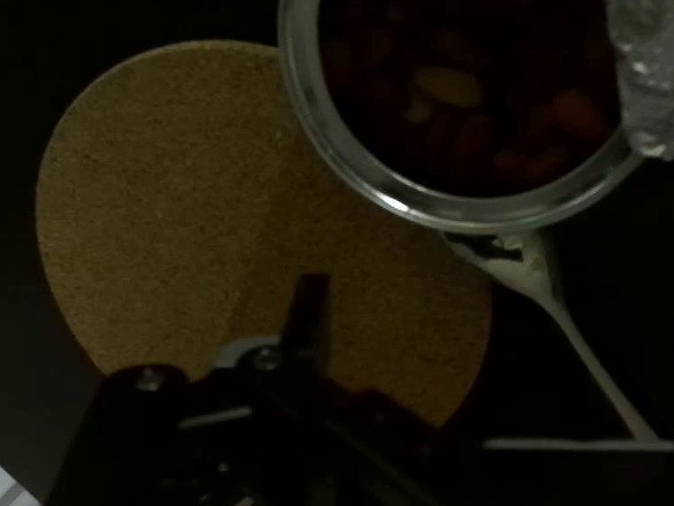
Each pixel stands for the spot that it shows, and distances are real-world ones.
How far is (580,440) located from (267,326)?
130 mm

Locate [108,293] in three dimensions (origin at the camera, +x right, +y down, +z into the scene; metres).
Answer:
(-0.094, 0.017, 0.276)

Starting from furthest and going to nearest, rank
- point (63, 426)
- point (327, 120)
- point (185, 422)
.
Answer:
point (63, 426) → point (327, 120) → point (185, 422)

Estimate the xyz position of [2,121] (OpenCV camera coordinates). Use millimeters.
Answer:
(-130, -51, 260)

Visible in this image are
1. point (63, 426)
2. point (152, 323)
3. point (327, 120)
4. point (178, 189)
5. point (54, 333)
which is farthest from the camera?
point (63, 426)

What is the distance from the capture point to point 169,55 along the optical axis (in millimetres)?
217

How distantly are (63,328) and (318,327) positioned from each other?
212 millimetres

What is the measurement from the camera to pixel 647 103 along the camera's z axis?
0.418 ft

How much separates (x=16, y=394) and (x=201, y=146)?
191 millimetres

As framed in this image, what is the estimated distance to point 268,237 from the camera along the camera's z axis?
0.784 ft

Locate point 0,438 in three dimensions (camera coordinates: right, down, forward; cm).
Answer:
(-17.8, 9.8, 36.0)

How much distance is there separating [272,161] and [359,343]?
78 mm

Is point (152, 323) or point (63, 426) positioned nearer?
point (152, 323)

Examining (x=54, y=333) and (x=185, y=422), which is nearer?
(x=185, y=422)

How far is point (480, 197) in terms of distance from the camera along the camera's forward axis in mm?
155

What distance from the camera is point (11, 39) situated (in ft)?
0.794

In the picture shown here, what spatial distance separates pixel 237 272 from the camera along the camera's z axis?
0.823ft

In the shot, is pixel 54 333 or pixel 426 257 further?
pixel 54 333

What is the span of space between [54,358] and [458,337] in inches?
7.70

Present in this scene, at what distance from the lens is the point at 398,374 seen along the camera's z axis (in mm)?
252

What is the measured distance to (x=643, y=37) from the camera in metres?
0.123

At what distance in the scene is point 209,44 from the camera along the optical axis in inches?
8.44

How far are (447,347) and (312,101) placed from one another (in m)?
0.121
